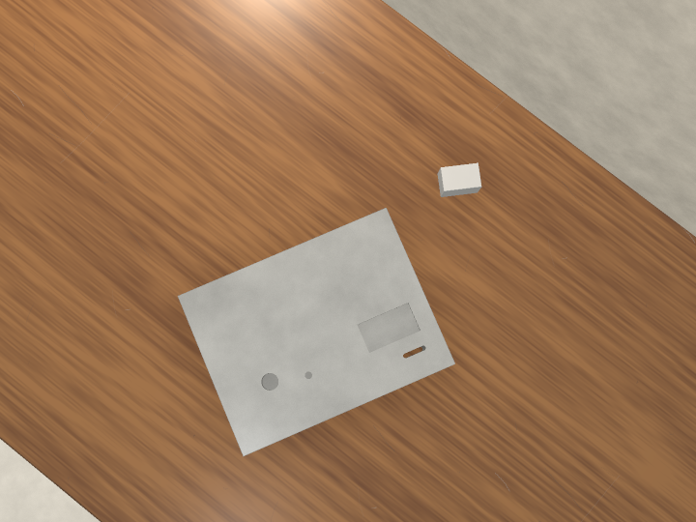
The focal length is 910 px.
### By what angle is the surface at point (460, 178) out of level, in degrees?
0

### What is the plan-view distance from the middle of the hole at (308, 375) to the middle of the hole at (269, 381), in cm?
3.7

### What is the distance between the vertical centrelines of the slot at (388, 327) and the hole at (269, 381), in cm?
12.3

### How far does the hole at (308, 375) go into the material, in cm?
0.4

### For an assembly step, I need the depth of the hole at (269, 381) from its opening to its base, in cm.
1.0

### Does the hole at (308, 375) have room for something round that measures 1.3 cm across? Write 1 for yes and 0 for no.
0

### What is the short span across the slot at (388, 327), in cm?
2.9

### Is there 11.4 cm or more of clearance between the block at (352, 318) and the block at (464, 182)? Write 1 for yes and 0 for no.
0

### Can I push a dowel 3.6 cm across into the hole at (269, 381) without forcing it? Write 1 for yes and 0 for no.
0

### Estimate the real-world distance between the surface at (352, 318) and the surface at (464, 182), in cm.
17.2

